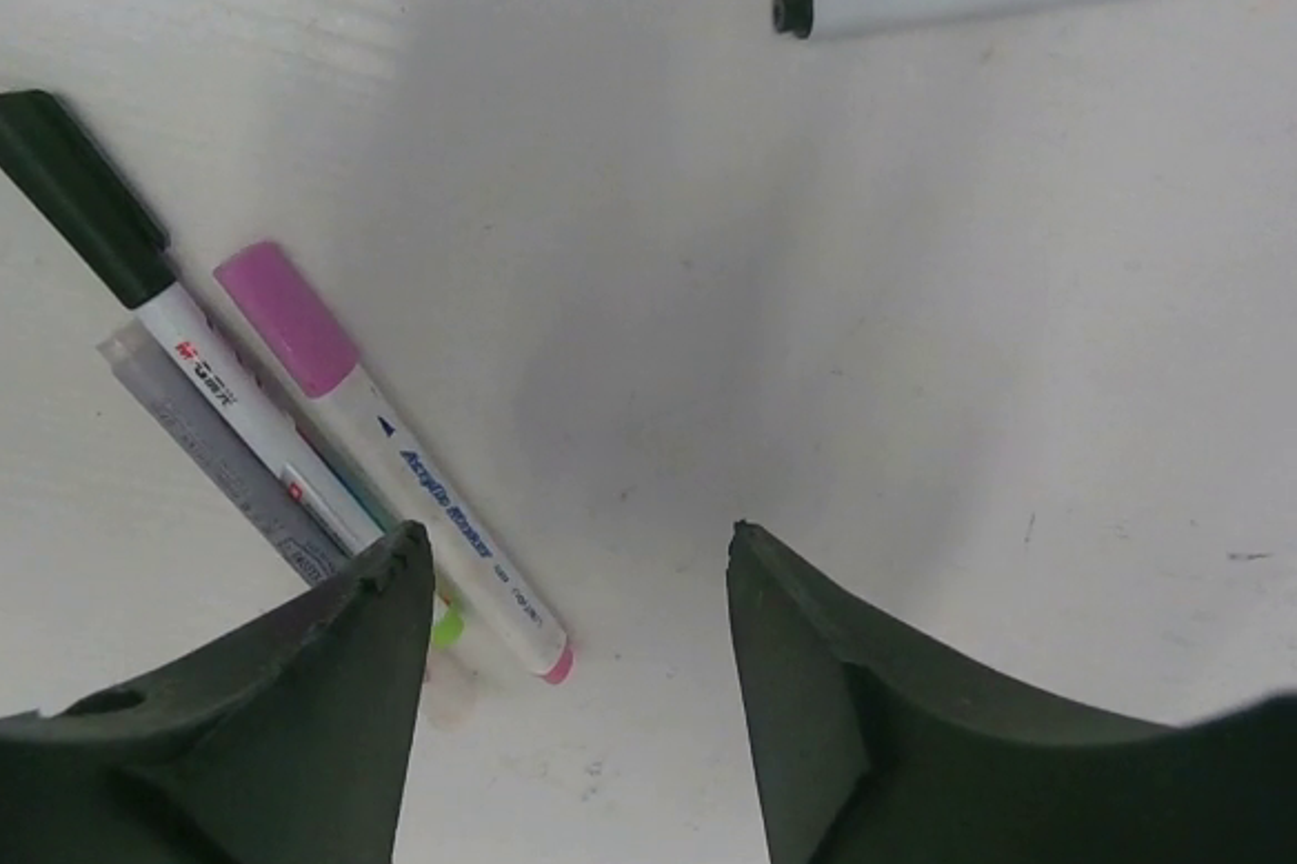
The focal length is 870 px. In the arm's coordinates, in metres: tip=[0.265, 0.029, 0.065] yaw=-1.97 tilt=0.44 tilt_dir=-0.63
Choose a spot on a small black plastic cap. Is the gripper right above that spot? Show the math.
Small black plastic cap: pixel (41, 147)
Going straight down, the gripper lands at: (560, 422)
Error right in the image: about -0.091 m
Error up in the image: about 0.061 m
Image right, in the arm's axes = (cos(yaw), sin(yaw)) = (cos(-1.97), sin(-1.97)) = (-0.389, -0.921)
Image up, in the arm's axes = (-sin(yaw), cos(yaw)) = (0.921, -0.389)
Move = error right * image right + error up * image up = -0.091 * (-0.389, -0.921) + 0.061 * (0.921, -0.389) = (0.092, 0.060) m
Target = tip + move = (0.265, 0.029) + (0.092, 0.060) = (0.357, 0.089) m
Distance to move = sqrt(0.092^2 + 0.060^2) = 0.110 m
Lined up (within 0.02 m)? 0.110 >= 0.02, so no
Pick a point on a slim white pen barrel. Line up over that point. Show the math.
Slim white pen barrel: pixel (352, 414)
Going straight down, the gripper lands at: (560, 422)
Error right in the image: about -0.043 m
Error up in the image: about 0.008 m
Image right, in the arm's axes = (cos(yaw), sin(yaw)) = (cos(-1.97), sin(-1.97)) = (-0.389, -0.921)
Image up, in the arm's axes = (-sin(yaw), cos(yaw)) = (0.921, -0.389)
Move = error right * image right + error up * image up = -0.043 * (-0.389, -0.921) + 0.008 * (0.921, -0.389) = (0.024, 0.036) m
Target = tip + move = (0.265, 0.029) + (0.024, 0.036) = (0.289, 0.065) m
Distance to move = sqrt(0.024^2 + 0.036^2) = 0.043 m
Lined up already (within 0.02 m)? 0.043 >= 0.02, so no
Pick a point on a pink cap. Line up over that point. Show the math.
Pink cap: pixel (267, 287)
Going straight down, the gripper lands at: (560, 422)
Error right in the image: about -0.057 m
Error up in the image: about 0.035 m
Image right, in the arm's axes = (cos(yaw), sin(yaw)) = (cos(-1.97), sin(-1.97)) = (-0.389, -0.921)
Image up, in the arm's axes = (-sin(yaw), cos(yaw)) = (0.921, -0.389)
Move = error right * image right + error up * image up = -0.057 * (-0.389, -0.921) + 0.035 * (0.921, -0.389) = (0.054, 0.039) m
Target = tip + move = (0.265, 0.029) + (0.054, 0.039) = (0.319, 0.068) m
Distance to move = sqrt(0.054^2 + 0.039^2) = 0.067 m
Lined up already (within 0.02 m)? 0.067 >= 0.02, so no
